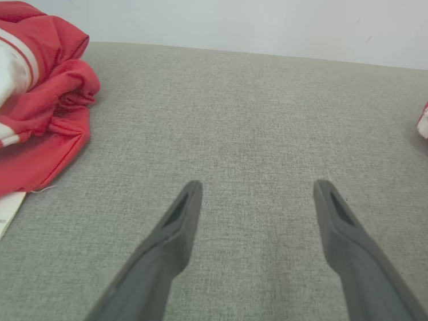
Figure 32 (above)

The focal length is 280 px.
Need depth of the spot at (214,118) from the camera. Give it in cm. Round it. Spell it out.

Twenty-five centimetres

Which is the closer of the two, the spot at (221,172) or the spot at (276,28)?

The spot at (221,172)

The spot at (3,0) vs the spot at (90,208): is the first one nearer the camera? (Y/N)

N

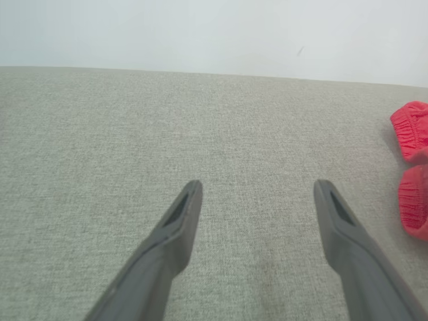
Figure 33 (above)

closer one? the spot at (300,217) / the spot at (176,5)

The spot at (300,217)

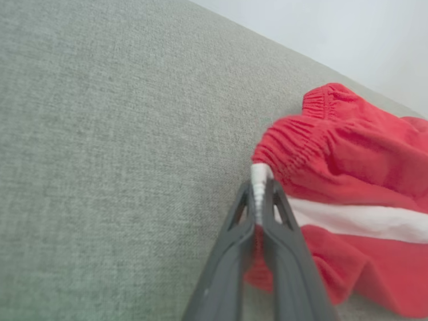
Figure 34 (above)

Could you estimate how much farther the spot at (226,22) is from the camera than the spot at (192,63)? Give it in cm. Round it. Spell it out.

Eleven centimetres

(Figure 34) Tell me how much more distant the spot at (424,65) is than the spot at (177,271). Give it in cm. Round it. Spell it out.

Fifty-one centimetres

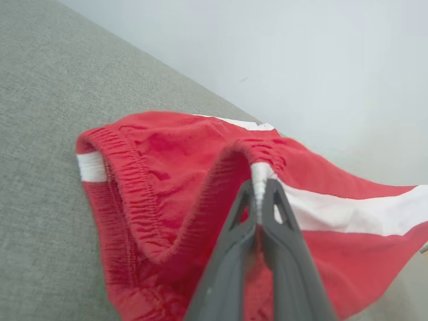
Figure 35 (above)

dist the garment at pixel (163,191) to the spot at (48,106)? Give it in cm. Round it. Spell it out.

Ten centimetres

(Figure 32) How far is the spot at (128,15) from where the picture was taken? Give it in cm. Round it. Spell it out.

Fifty-eight centimetres

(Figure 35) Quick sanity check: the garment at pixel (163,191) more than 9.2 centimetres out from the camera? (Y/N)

Y

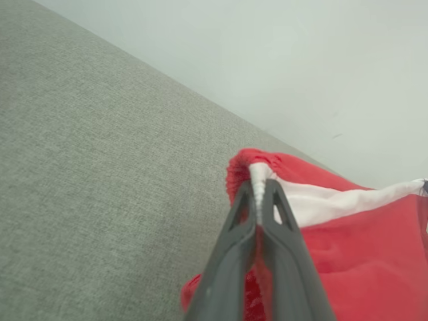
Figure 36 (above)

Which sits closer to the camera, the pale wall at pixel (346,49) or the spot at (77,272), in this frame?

The spot at (77,272)

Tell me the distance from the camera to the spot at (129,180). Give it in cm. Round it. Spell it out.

Eighteen centimetres

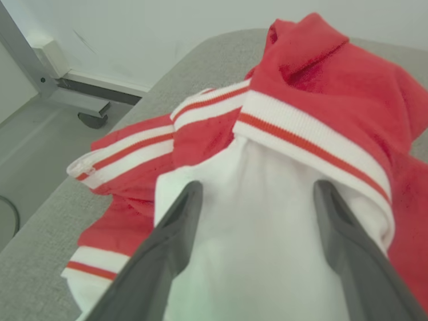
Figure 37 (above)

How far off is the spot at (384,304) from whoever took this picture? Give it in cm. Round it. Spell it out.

Six centimetres

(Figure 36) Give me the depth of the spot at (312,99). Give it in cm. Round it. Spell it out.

Forty-nine centimetres

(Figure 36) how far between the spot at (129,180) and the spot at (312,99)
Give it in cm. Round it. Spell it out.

Forty-one centimetres

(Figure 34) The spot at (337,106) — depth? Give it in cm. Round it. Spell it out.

Twenty centimetres

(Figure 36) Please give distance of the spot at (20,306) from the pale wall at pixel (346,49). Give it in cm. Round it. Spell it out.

Fifty-one centimetres

